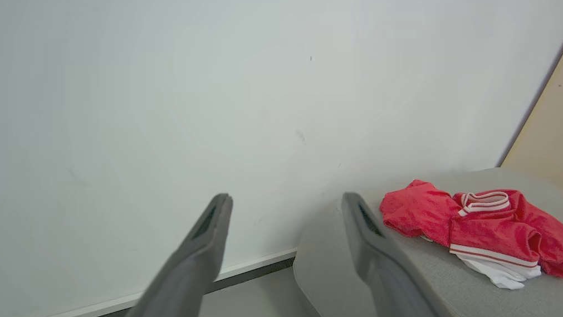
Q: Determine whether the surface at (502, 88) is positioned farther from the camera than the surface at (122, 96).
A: yes
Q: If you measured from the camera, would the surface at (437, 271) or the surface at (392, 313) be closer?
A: surface at (392, 313)
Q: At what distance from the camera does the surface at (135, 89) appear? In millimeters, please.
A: 416
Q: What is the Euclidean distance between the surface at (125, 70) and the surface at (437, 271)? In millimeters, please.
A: 582
